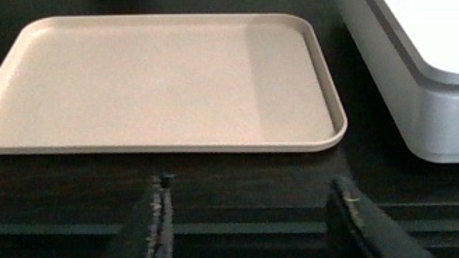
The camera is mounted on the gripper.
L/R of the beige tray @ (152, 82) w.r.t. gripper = Left
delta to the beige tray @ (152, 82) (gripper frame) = 45 mm left, then 207 mm down, then 358 mm forward
